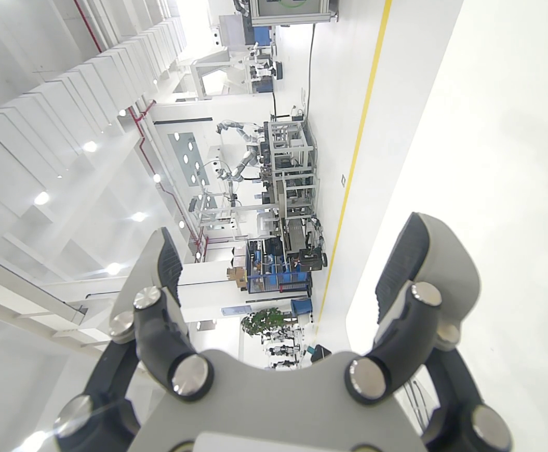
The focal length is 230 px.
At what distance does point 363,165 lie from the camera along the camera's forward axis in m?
2.390

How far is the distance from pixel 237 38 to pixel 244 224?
3949 mm

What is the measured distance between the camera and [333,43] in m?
2.803

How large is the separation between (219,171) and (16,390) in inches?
203.97

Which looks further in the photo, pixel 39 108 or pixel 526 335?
pixel 39 108

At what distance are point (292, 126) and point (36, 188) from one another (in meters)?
3.688

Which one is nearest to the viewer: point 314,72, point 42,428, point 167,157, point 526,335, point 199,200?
point 526,335

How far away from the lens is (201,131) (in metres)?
5.567

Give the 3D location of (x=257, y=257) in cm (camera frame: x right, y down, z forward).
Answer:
(-38.4, 76.3, 580.6)

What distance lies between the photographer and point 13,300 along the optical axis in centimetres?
395.6

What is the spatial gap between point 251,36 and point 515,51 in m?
4.363

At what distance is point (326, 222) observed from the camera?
13.441 ft

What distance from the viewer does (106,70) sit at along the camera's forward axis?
3.164 metres

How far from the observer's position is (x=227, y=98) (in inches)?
202.99

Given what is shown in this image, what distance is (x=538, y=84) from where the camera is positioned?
0.168 meters

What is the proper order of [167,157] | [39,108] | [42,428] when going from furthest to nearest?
[167,157] > [42,428] > [39,108]

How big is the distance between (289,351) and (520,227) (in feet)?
23.213

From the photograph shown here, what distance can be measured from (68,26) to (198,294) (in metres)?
5.459

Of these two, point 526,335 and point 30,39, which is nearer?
point 526,335

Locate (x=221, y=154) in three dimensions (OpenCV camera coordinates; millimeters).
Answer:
(-1347, -1850, 5866)

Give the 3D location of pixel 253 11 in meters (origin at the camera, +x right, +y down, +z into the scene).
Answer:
(-0.220, -2.298, 2.336)

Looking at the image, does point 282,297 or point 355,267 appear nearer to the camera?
point 355,267

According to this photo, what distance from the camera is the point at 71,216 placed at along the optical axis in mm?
3673
